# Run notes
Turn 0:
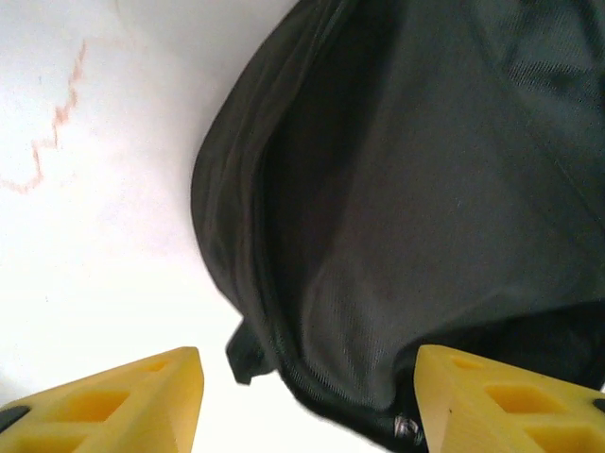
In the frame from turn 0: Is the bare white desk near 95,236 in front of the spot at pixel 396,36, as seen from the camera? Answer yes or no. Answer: No.
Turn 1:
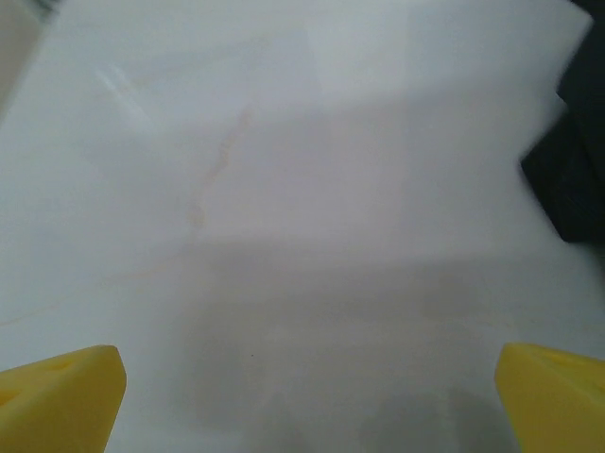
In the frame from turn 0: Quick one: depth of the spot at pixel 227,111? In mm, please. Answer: 207mm.
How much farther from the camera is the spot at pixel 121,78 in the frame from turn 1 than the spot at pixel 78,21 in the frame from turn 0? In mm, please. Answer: 80mm.
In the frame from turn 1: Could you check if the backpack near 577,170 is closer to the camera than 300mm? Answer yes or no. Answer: Yes.
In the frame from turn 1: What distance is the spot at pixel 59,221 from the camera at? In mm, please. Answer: 216mm.
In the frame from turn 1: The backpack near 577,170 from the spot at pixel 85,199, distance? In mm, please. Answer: 248mm.
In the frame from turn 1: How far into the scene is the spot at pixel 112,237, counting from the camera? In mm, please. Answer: 201mm.
